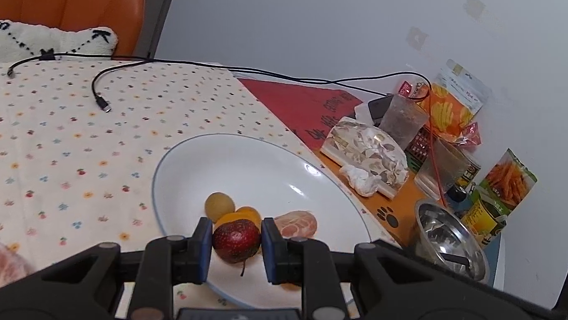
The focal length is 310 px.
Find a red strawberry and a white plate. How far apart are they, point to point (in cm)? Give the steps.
Red strawberry: pixel (235, 241), depth ≈ 13.4 cm
White plate: pixel (261, 175), depth ≈ 32.5 cm
Difference in the image plane ≈ 2.9 cm
Depth difference = 32.5 - 13.4 = 19.1 cm
Straight-line distance = √(difference in the image plane² + depth difference²) = √(2.9² + 19.1²) = 19.3 cm
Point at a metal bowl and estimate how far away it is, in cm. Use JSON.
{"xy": [443, 241], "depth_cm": 35.4}
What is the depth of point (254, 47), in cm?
117.8
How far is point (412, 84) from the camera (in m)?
0.744
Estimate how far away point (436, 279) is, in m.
0.066
